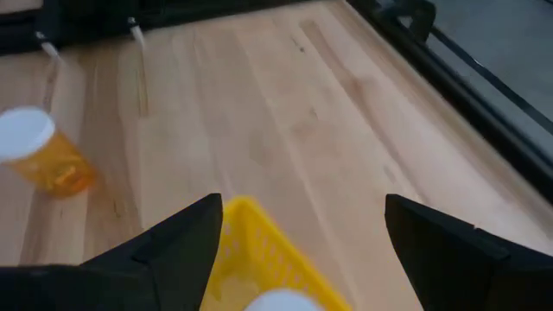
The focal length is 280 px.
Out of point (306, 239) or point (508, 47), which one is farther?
point (508, 47)

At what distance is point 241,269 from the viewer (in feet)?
0.655

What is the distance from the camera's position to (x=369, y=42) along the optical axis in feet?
1.203

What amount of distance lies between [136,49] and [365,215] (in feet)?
1.121

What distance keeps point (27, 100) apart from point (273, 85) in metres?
0.271

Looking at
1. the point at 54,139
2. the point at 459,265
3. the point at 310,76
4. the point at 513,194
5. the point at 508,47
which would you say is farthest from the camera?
the point at 508,47

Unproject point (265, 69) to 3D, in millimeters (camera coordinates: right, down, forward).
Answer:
(-19, -104, 335)

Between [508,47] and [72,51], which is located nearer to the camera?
[72,51]

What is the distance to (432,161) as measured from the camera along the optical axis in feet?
0.838

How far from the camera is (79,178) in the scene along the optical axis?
0.234m

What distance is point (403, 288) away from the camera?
193mm

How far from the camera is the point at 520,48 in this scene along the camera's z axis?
1809 mm

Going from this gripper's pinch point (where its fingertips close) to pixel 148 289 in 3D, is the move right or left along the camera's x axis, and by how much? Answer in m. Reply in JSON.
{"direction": "left", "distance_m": 0.038}

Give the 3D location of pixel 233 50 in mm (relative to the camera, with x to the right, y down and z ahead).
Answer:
(-61, -136, 358)

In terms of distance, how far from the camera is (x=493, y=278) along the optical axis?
59 mm

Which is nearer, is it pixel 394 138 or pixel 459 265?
pixel 459 265

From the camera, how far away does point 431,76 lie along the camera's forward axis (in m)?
0.320

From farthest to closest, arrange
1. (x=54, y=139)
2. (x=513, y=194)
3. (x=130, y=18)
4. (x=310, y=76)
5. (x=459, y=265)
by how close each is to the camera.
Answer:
(x=130, y=18) → (x=310, y=76) → (x=513, y=194) → (x=54, y=139) → (x=459, y=265)

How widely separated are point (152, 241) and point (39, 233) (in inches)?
8.68

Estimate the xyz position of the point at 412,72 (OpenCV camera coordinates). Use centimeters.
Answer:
(15.5, -10.0, 33.2)

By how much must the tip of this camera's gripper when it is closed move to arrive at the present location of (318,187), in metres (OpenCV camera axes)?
(0.021, 0.007, 0.132)

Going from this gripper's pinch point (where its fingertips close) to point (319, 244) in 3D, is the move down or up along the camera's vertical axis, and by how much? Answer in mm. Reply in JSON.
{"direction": "down", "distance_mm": 47}

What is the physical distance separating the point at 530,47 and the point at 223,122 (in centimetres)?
235.8

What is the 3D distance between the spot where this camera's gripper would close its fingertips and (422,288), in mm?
46

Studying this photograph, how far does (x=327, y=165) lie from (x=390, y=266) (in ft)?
0.315

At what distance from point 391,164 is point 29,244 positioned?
0.301m

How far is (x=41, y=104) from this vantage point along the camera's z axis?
0.302 metres
